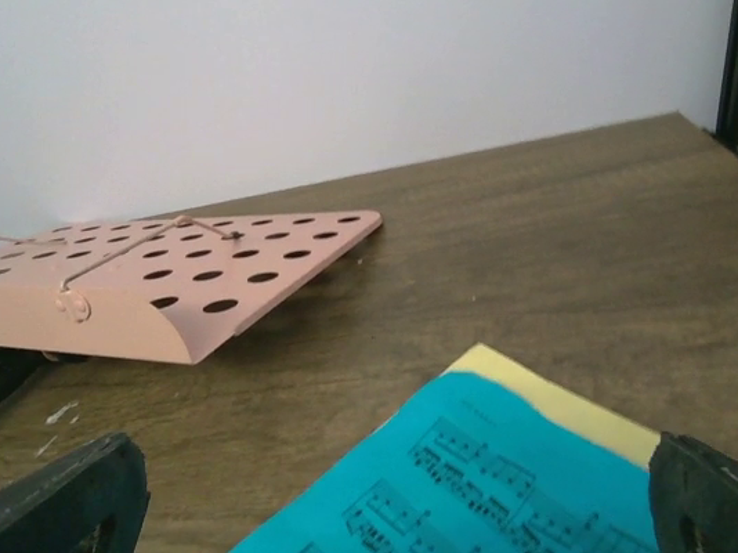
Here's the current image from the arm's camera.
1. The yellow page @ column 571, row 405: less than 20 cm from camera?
no
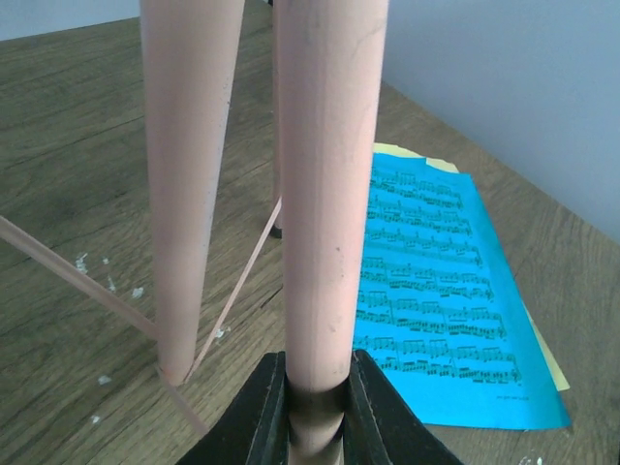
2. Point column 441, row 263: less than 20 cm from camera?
no
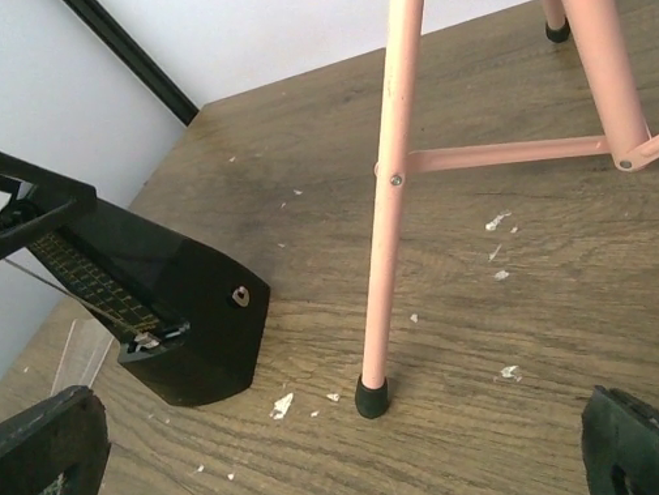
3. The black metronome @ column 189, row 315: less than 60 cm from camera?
yes
